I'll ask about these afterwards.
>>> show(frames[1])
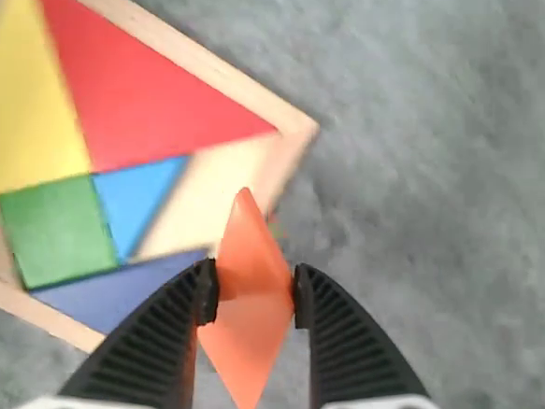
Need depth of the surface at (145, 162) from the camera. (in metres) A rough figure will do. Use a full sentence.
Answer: The range from the camera to the surface at (145, 162) is 0.16 m.
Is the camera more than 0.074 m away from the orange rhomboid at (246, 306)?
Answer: Yes
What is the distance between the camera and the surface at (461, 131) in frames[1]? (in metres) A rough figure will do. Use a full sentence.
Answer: Looking through the camera, the surface at (461, 131) in frames[1] is about 0.17 m away.
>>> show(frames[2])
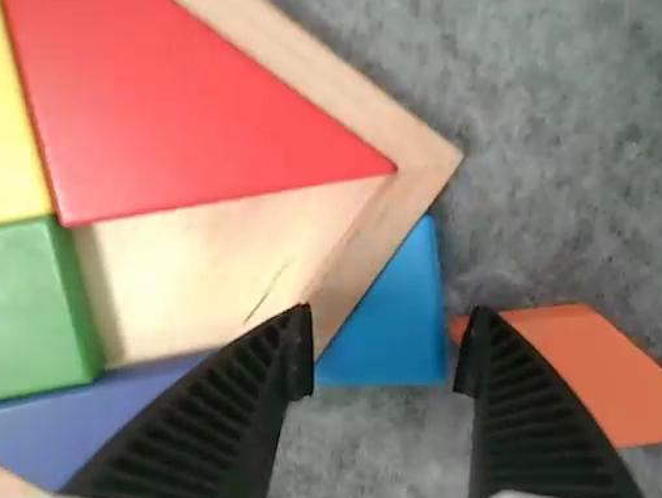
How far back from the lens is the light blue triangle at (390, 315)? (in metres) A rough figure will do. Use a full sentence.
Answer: From the viewpoint of this photo, the light blue triangle at (390, 315) is 0.13 m away.
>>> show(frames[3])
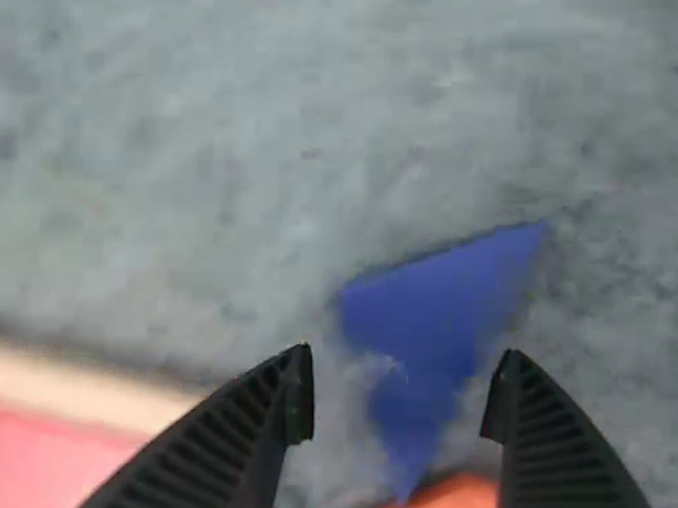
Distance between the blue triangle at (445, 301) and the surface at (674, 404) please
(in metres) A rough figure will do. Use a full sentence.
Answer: In the real scene, the blue triangle at (445, 301) and the surface at (674, 404) are separated by 0.06 m, point to point.
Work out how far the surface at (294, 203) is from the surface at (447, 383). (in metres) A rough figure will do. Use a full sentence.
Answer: Taking depth into account, the surface at (294, 203) and the surface at (447, 383) are 0.05 m apart.
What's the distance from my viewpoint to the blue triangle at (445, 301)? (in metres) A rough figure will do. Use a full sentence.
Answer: The blue triangle at (445, 301) lies at roughly 0.13 m from the camera.
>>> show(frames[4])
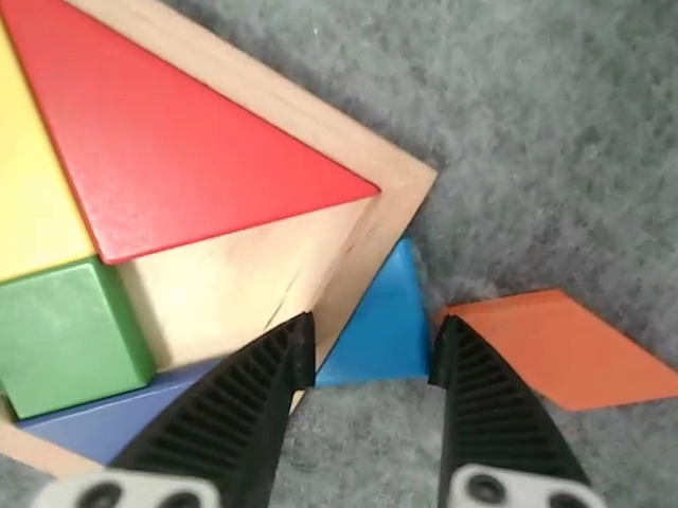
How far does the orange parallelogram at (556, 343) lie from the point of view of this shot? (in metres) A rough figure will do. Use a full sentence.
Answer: The range from the camera to the orange parallelogram at (556, 343) is 0.12 m.
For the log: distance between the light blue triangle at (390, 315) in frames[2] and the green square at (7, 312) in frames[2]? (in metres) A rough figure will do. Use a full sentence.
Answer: In the real scene, the light blue triangle at (390, 315) in frames[2] and the green square at (7, 312) in frames[2] are separated by 0.08 m, point to point.
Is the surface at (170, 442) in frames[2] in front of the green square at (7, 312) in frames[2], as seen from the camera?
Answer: Yes
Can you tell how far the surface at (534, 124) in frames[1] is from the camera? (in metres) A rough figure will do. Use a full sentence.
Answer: The surface at (534, 124) in frames[1] is at a depth of 0.17 m.
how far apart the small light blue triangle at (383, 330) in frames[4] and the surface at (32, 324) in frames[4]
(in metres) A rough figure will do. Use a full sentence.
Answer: distance from the small light blue triangle at (383, 330) in frames[4] to the surface at (32, 324) in frames[4] is roughly 0.09 m
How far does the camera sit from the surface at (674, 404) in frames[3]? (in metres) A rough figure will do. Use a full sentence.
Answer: The distance between the lens and the surface at (674, 404) in frames[3] is 0.14 m.
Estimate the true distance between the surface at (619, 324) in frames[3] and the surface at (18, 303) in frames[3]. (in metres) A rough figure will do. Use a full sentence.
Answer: The Euclidean distance from the surface at (619, 324) in frames[3] to the surface at (18, 303) in frames[3] measures 0.14 m.
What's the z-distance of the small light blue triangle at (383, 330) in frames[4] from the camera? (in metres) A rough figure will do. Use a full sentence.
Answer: Measured from the camera, the small light blue triangle at (383, 330) in frames[4] is 0.12 m away.
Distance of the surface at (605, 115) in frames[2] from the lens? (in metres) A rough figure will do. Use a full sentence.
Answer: In camera coordinates, the surface at (605, 115) in frames[2] has a depth of 0.13 m.
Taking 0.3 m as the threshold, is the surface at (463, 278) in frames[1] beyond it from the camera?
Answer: No
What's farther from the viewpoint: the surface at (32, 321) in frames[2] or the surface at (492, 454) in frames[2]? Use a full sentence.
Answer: When the surface at (32, 321) in frames[2] and the surface at (492, 454) in frames[2] are compared by camera distance, the farther is the surface at (32, 321) in frames[2].
